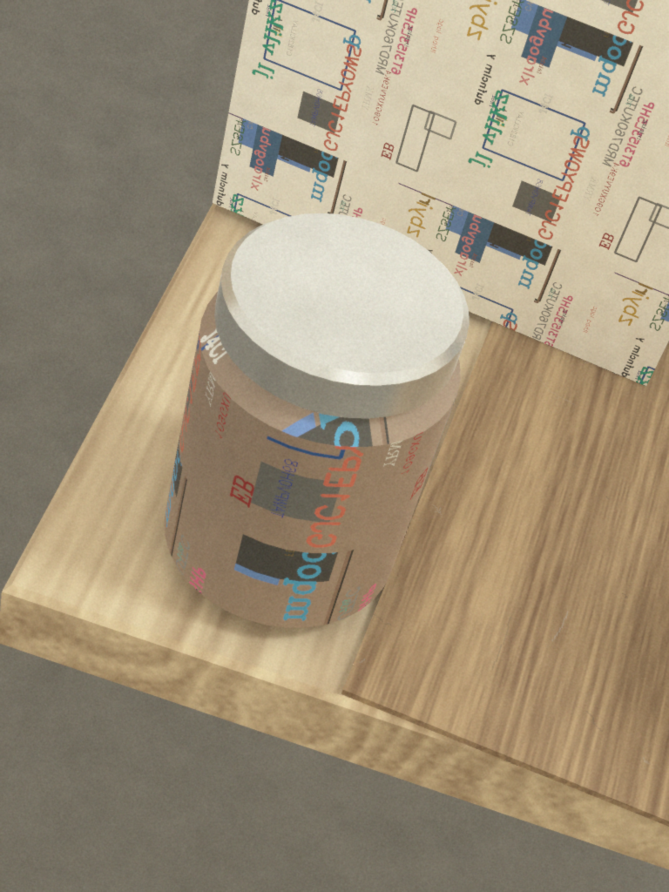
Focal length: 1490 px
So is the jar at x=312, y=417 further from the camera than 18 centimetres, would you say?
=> Yep
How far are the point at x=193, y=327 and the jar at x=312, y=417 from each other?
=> 14.8 centimetres
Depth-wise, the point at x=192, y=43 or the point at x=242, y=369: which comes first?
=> The point at x=242, y=369
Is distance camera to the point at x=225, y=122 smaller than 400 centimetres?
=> Yep
